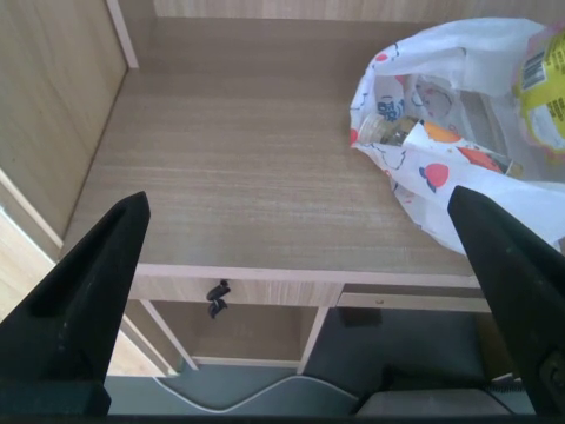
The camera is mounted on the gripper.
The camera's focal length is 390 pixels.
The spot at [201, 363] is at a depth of 97 centimeters.
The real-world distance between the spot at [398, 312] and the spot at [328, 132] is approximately 78 centimeters.
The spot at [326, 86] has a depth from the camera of 58 centimeters.
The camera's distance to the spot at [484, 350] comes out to 106 centimeters.
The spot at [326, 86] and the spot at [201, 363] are 75 centimeters apart.
